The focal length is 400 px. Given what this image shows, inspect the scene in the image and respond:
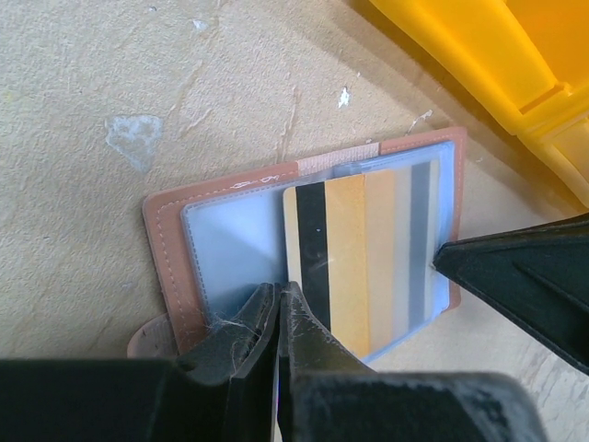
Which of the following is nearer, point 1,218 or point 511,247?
point 1,218

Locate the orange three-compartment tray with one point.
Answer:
(549, 55)

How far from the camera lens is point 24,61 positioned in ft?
0.337

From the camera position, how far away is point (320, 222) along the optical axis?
0.157 m

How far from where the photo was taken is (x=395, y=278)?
0.618 ft

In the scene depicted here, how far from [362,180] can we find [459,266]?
7.1 cm

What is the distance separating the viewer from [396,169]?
0.582ft

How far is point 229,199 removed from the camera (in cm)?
13.8

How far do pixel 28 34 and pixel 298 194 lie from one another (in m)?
0.092

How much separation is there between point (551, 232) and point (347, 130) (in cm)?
10.3

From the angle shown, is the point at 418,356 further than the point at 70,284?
Yes

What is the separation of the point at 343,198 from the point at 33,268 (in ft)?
0.356

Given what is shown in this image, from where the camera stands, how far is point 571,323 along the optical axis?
0.171 m

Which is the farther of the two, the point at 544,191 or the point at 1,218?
the point at 544,191

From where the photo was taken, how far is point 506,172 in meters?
0.245

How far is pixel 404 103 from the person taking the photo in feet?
0.603

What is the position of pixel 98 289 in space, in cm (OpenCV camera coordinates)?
(-6.0, 2.1, 12.1)

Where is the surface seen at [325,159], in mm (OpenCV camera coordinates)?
(13, -25, 160)
